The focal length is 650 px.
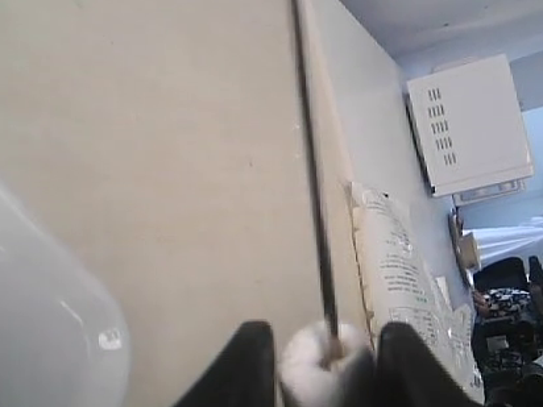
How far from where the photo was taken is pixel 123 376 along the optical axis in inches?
11.59

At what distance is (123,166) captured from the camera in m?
0.356

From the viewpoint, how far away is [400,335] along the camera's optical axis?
0.356ft

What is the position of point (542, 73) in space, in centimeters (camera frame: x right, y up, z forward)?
(127.0, 61.2, 296.2)

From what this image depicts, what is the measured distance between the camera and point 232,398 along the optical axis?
0.290ft

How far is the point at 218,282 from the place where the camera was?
422 millimetres

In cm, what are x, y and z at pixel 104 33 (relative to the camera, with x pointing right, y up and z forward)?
(-9.3, 9.6, 37.5)

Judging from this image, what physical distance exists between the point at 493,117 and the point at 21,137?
1269 mm

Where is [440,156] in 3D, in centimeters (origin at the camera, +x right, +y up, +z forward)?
(38.4, 10.8, 144.4)

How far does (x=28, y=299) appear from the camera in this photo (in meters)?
0.264

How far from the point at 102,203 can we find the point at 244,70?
0.277 meters

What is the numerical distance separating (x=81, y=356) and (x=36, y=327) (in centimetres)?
2.6

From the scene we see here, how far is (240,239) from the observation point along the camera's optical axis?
0.471m

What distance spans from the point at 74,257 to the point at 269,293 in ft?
0.733

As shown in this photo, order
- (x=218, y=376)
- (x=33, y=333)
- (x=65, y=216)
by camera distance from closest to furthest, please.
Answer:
(x=218, y=376) < (x=33, y=333) < (x=65, y=216)

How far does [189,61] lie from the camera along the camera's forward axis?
471 millimetres

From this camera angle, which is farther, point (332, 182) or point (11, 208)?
point (332, 182)

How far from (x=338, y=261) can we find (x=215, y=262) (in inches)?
11.03

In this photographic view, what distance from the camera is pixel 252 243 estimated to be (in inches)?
19.29

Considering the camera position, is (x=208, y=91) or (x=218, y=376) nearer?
(x=218, y=376)

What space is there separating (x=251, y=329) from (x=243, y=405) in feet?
0.087

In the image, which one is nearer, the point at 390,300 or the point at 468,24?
the point at 390,300

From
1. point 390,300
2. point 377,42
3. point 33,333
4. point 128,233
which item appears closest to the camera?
point 33,333
